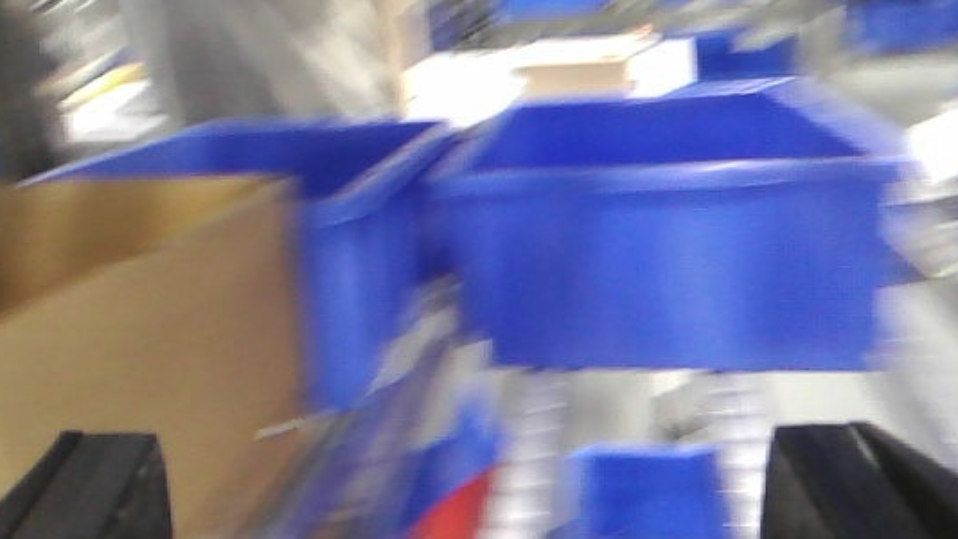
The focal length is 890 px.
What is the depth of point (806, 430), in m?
0.116
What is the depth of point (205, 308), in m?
0.497
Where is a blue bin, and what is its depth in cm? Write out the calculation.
Position in the image: (694, 227)
Opposite edges: (446, 224), (879, 224)
Size in the image = 879 − 446 = 433 px
True size ≈ 31.7 cm
Distance = focal length × true size / size in the image = 890 × 31.7 / 433 = 65.2 cm
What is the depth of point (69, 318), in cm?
38.4
